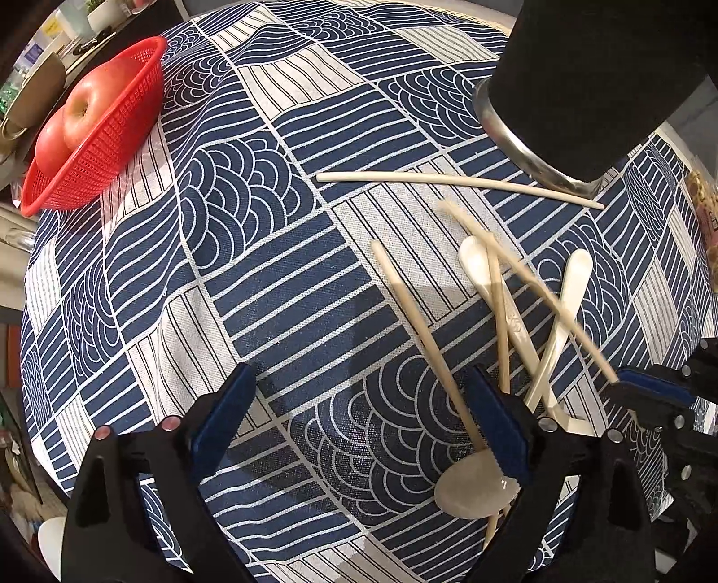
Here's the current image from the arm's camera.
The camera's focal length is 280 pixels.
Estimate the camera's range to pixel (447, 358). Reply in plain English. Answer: Its depth is about 0.118 m.
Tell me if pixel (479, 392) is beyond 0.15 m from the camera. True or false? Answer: False.
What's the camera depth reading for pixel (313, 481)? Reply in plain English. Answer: Depth: 0.107 m.
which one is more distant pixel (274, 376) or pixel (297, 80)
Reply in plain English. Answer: Probably pixel (297, 80).
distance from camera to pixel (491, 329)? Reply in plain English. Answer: Roughly 0.121 m from the viewpoint.
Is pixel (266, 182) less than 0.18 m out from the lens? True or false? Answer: True.
